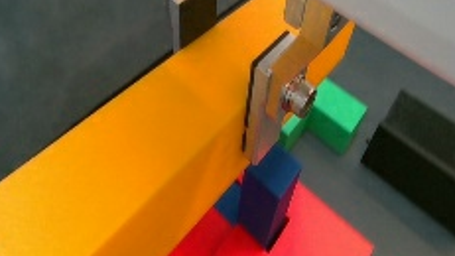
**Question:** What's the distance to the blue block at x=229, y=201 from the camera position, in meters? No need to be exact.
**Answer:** 0.28

